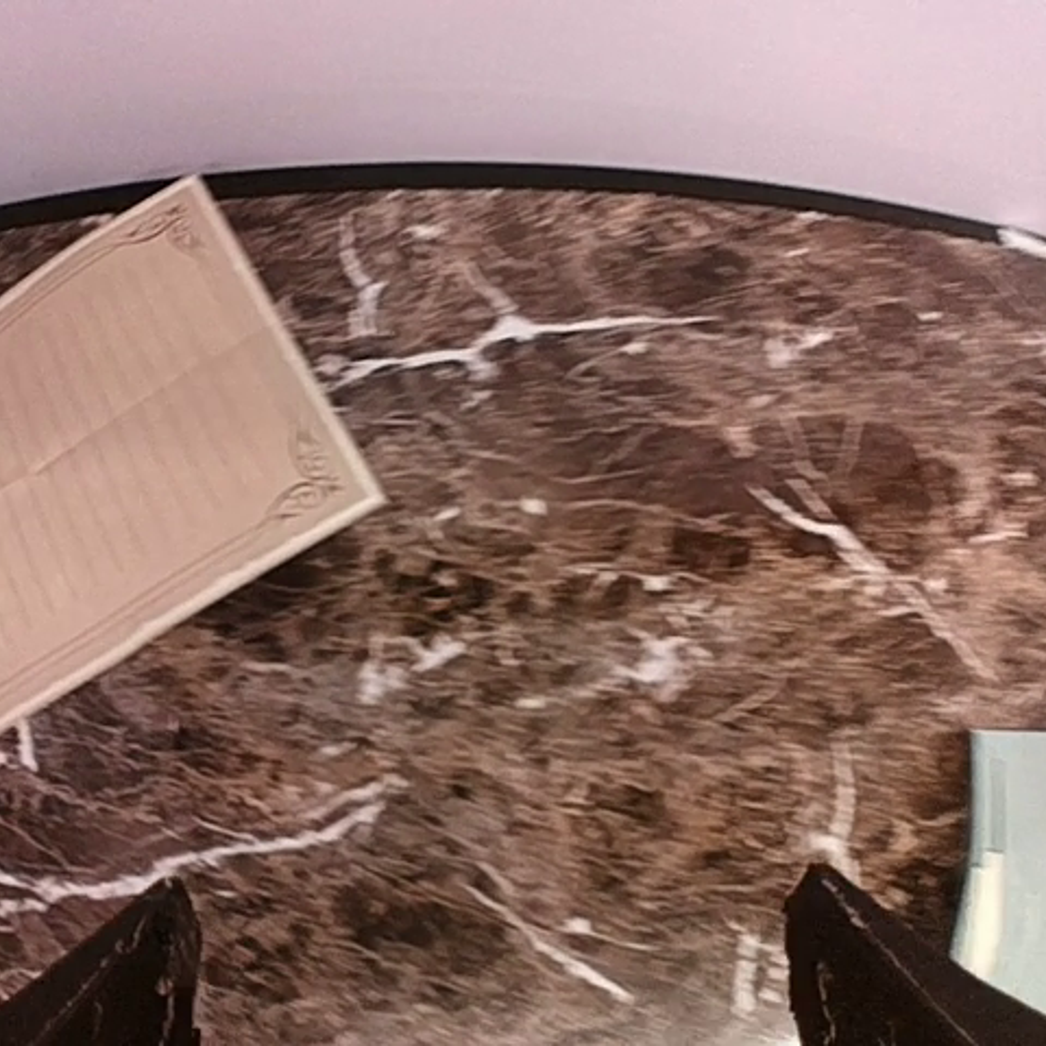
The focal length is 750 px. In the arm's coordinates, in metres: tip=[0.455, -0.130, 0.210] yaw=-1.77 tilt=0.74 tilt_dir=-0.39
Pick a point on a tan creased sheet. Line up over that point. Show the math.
Tan creased sheet: at (120, 445)
Where the gripper would land: (412, 817)
Gap right in the image ≈ -0.127 m
Gap up in the image ≈ 0.149 m
Image right, in the arm's axes = (cos(yaw), sin(yaw)) = (cos(-1.77), sin(-1.77)) = (-0.198, -0.980)
Image up, in the arm's axes = (-sin(yaw), cos(yaw)) = (0.980, -0.198)
Move = gap right × image right + gap up × image up = -0.127 × (-0.198, -0.980) + 0.149 × (0.980, -0.198) = (0.171, 0.095) m
Goal = tip + move = (0.455, -0.130) + (0.171, 0.095) = (0.626, -0.035) m
Length of the move = √(0.171² + 0.095²) = 0.196 m
Lined up before moving (within 0.02 m)? 0.196 ≥ 0.02, so no
